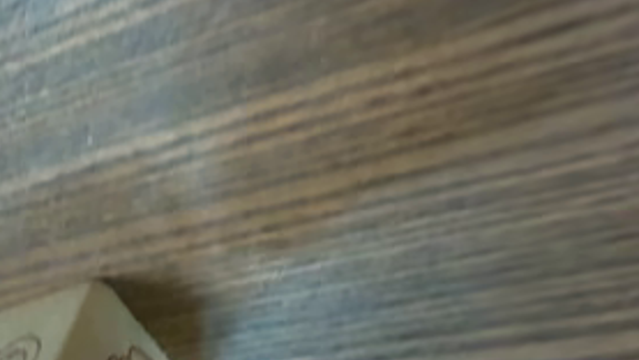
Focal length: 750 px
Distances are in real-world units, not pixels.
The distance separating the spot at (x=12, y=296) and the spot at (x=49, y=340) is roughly 1.7 cm.
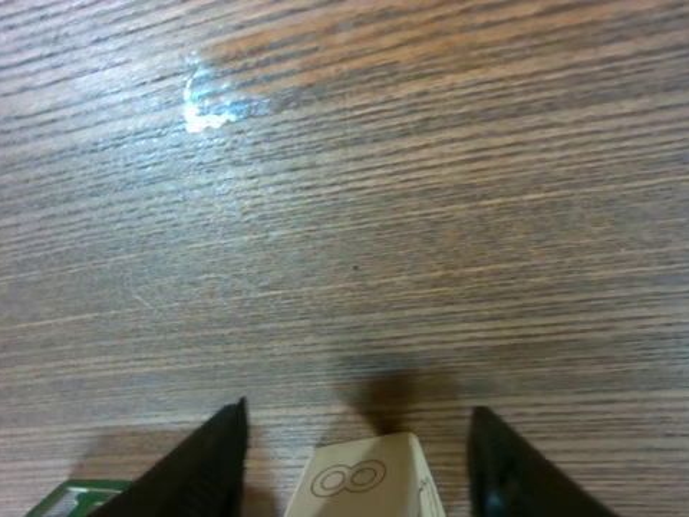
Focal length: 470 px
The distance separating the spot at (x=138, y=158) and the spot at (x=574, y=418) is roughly 12.6 cm.
